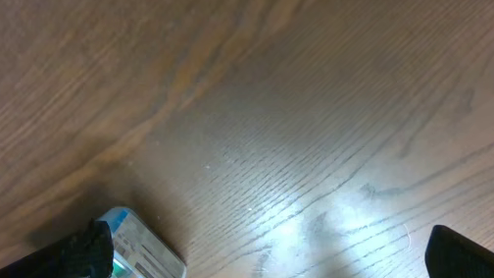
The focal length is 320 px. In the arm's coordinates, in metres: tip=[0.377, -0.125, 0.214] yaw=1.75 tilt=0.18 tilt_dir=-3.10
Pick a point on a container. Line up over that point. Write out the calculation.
Container: at (139, 261)
Where the gripper would land: (264, 110)
Error right in the image ≈ -0.120 m
Error up in the image ≈ -0.141 m
Image right, in the arm's axes = (cos(yaw), sin(yaw)) = (cos(1.75), sin(1.75)) = (-0.178, 0.984)
Image up, in the arm's axes = (-sin(yaw), cos(yaw)) = (-0.984, -0.178)
Move = error right · image right + error up · image up = -0.120 · (-0.178, 0.984) + (-0.141) · (-0.984, -0.178) = (0.160, -0.093) m
New position = tip + move = (0.377, -0.125) + (0.160, -0.093) = (0.537, -0.218) m
Distance to move = √(0.160² + (-0.093)²) = 0.185 m
Already lined up (within 0.02 m)? 0.185 ≥ 0.02, so no
